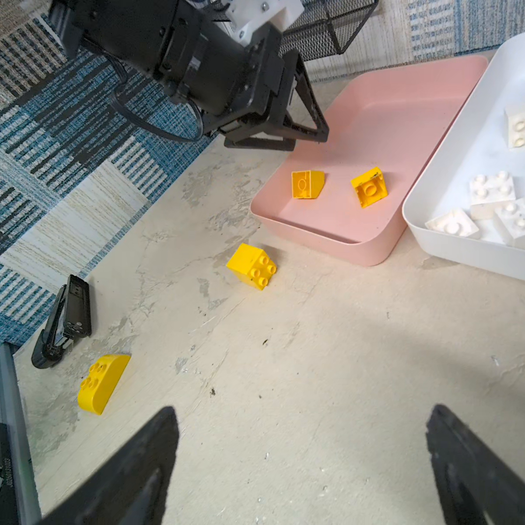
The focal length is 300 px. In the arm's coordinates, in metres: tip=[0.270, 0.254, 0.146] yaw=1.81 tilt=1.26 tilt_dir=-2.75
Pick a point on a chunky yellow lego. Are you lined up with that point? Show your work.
Chunky yellow lego: at (99, 383)
Where the gripper would land if lowered vertically: (389, 490)
Error right in the image ≈ -0.300 m
Error up in the image ≈ 0.106 m
Image right, in the arm's axes = (cos(yaw), sin(yaw)) = (cos(1.81), sin(1.81)) = (-0.237, 0.972)
Image up, in the arm's axes = (-sin(yaw), cos(yaw)) = (-0.972, -0.237)
Move = error right · image right + error up · image up = -0.300 · (-0.237, 0.972) + 0.106 · (-0.972, -0.237) = (-0.032, -0.317) m
Goal = tip + move = (0.270, 0.254) + (-0.032, -0.317) = (0.238, -0.063) m
Distance to move = √((-0.032)² + (-0.317)²) = 0.319 m
Lined up (within 0.02 m)? 0.319 ≥ 0.02, so no
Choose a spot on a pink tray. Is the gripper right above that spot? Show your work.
Pink tray: at (390, 115)
Where the gripper would land if lowered vertically: (389, 490)
Error right in the image ≈ 0.087 m
Error up in the image ≈ 0.388 m
Image right, in the arm's axes = (cos(yaw), sin(yaw)) = (cos(1.81), sin(1.81)) = (-0.237, 0.972)
Image up, in the arm's axes = (-sin(yaw), cos(yaw)) = (-0.972, -0.237)
Move = error right · image right + error up · image up = 0.087 · (-0.237, 0.972) + 0.388 · (-0.972, -0.237) = (-0.398, -0.007) m
Goal = tip + move = (0.270, 0.254) + (-0.398, -0.007) = (-0.128, 0.247) m
Distance to move = √((-0.398)² + (-0.007)²) = 0.398 m
Lined up (within 0.02 m)? 0.398 ≥ 0.02, so no
